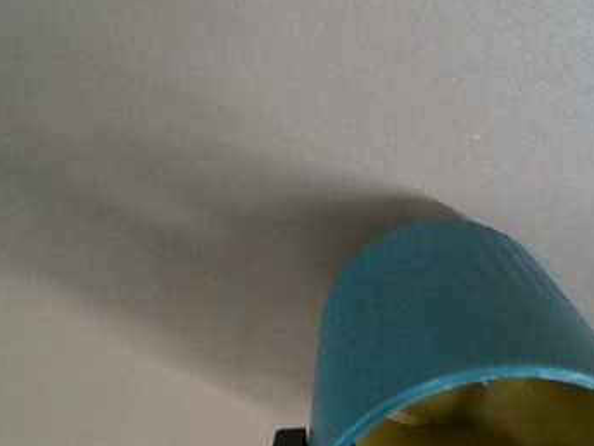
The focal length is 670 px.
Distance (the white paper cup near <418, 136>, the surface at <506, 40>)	Not visible.
the surface at <268, 121> depth estimate	8.7 in.
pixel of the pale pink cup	Not found.
depth of the cup near <468, 318>	5.1 in.
